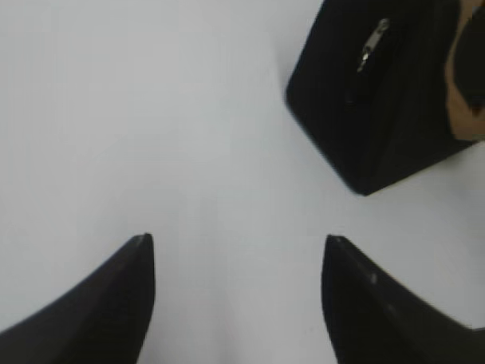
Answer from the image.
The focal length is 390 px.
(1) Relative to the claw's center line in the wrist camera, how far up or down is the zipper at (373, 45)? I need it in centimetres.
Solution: 5.0 cm up.
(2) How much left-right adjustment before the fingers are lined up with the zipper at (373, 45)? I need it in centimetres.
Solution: 10.3 cm right.
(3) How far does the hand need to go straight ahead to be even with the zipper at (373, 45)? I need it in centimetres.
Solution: 20.8 cm.
